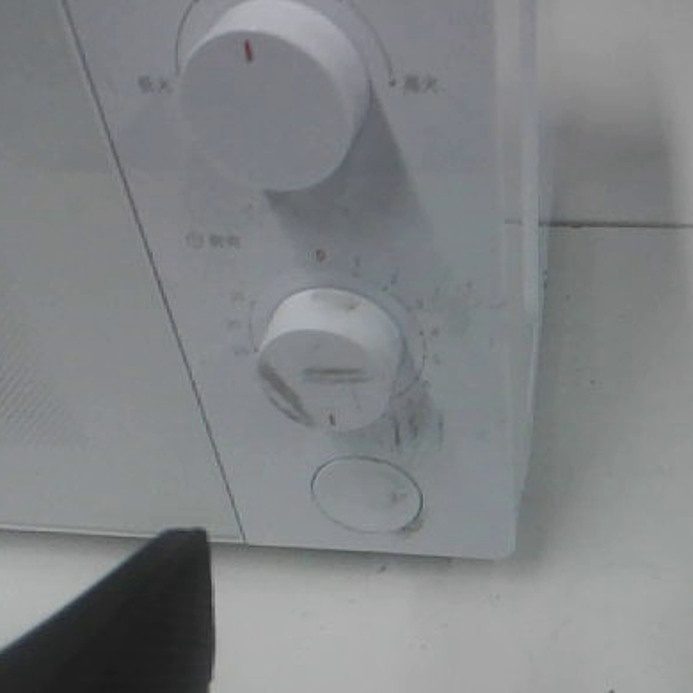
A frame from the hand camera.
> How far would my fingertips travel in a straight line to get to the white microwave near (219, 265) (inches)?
5.6 in
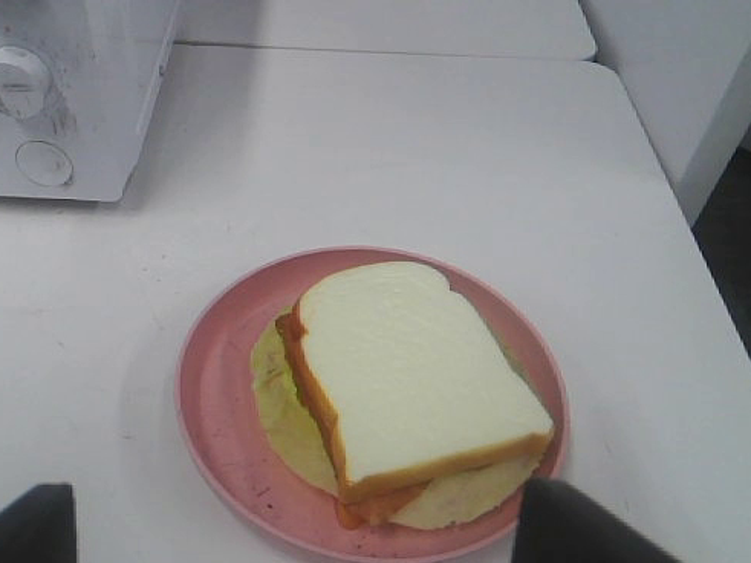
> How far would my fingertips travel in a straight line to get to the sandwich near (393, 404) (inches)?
9.9 in
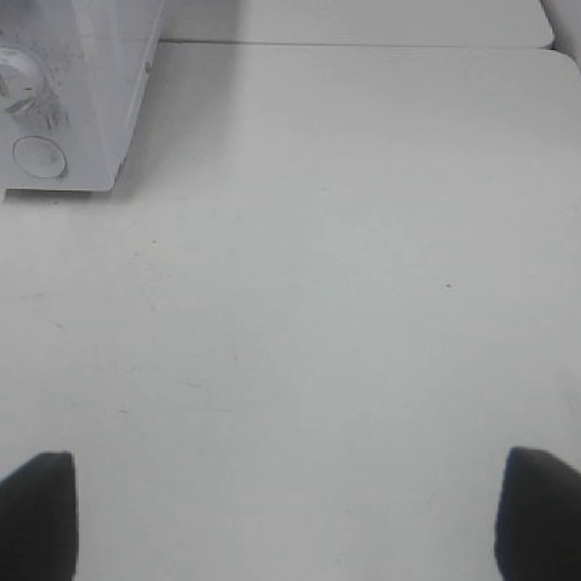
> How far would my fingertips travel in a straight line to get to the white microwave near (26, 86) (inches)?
15.5 in
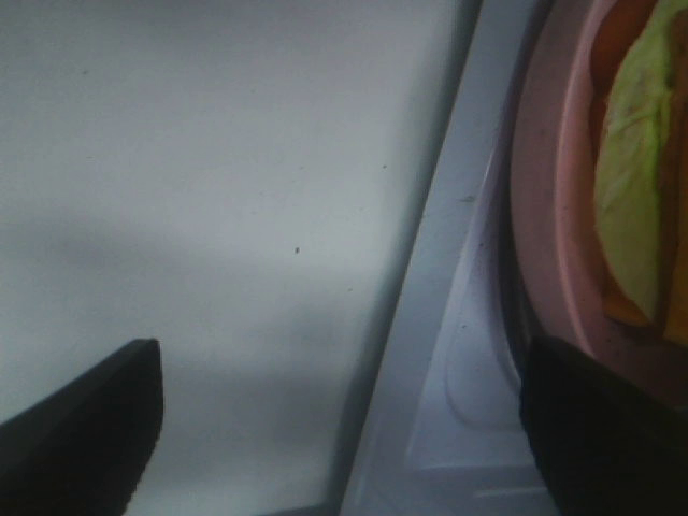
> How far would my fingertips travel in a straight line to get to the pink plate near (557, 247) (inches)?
4.2 in
